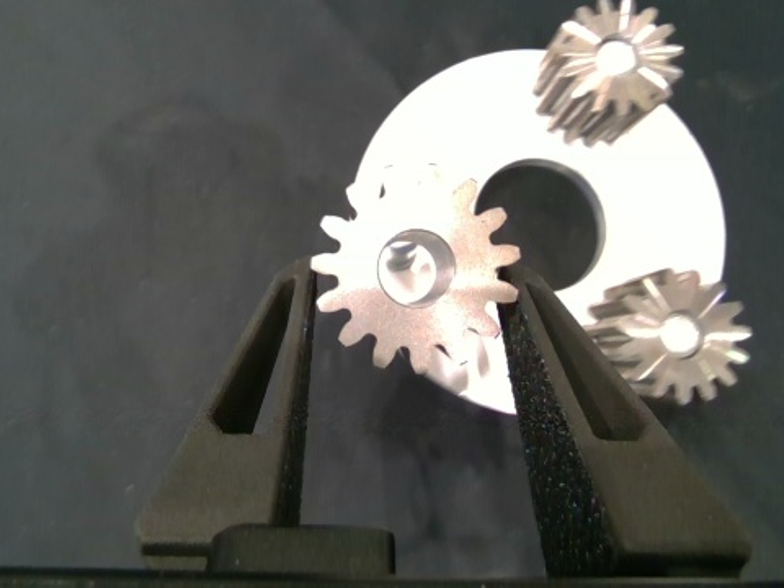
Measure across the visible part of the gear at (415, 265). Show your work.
Real span ≈ 4.2 cm
Opposite edges: (415, 169), (415, 371)
Span in pixels = 371 - 169 = 202 px
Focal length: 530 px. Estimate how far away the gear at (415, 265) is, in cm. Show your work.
Depth = focal length · real span / span in pixels = 530 · 4.2 / 202 = 11.0 cm
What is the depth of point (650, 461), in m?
0.072
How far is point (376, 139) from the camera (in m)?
0.201
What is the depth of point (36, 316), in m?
0.197
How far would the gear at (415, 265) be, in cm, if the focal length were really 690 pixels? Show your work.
Depth = focal length · real span / span in pixels = 690 · 4.2 / 202 = 14.3 cm
